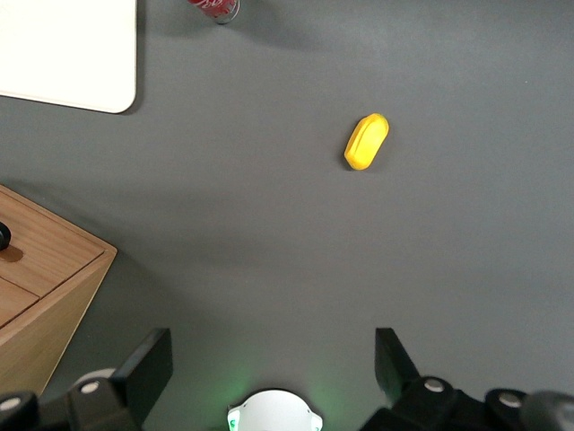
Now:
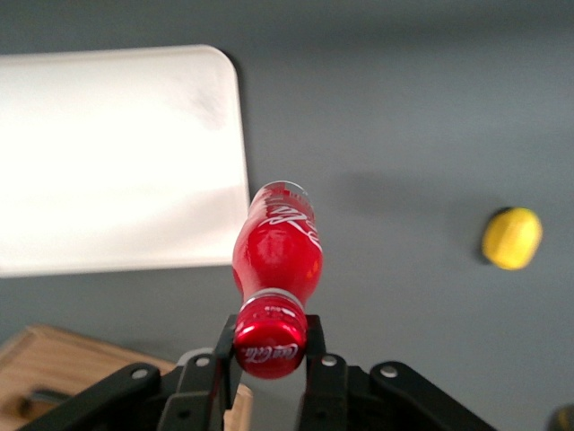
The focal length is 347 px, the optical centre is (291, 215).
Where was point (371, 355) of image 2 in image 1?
[235, 240]
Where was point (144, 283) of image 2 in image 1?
[32, 119]
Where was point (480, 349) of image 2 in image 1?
[335, 256]
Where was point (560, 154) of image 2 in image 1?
[422, 76]
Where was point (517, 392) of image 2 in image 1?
[365, 308]
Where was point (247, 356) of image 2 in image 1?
moved
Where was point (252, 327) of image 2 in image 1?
moved
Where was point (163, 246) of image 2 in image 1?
[54, 84]
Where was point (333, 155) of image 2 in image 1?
[220, 29]
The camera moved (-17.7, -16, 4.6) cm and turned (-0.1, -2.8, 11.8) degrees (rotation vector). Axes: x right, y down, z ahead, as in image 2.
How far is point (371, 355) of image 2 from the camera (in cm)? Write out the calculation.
Same point in image 1: (235, 240)
Lens distortion: small
Without the rotation = (235, 240) rotated by (0.1, 2.8, -11.8) degrees = (258, 248)
Disparity in x = 258 − 371 = -113 px
Pixels from centre = 258 − 291 = -33 px
Depth = (focal length × move right − pixels from centre × move ahead) / disparity = (347 × (-17.7) − (-33) × 4.6) / (-113) = (-6141.9 − (-151.8)) / (-113) = -5990.1 / (-113) = 53.0 cm
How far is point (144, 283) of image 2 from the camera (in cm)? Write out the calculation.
Same point in image 1: (32, 119)
Lens distortion: small
Without the rotation = (32, 119) rotated by (0.1, 2.8, -11.8) degrees = (44, 173)
Disparity in y = 173 − 283 = -110 px
Pixels from centre = 173 − 215 = -42 px
Depth = (focal length × move down − pixels from centre × move ahead) / disparity = (347 × (-16) − (-42) × 4.6) / (-110) = (-5552 − (-193.2)) / (-110) = -5358.8 / (-110) = 48.7 cm
